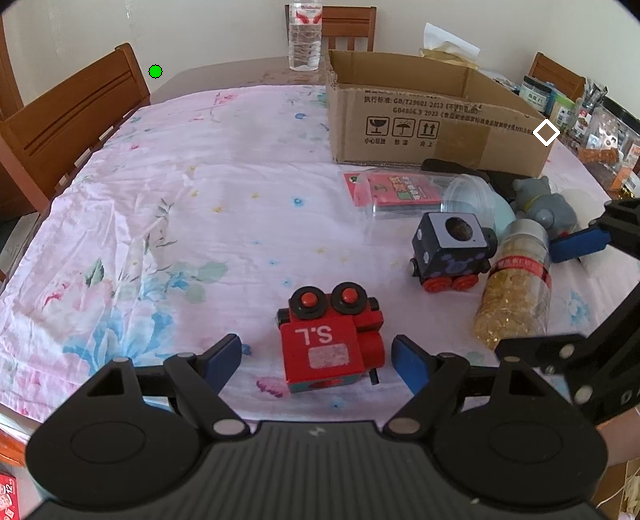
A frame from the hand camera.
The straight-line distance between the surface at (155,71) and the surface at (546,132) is 154.1 centimetres.
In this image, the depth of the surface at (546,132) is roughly 21.9 centimetres.
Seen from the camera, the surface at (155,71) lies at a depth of 104.8 centimetres.
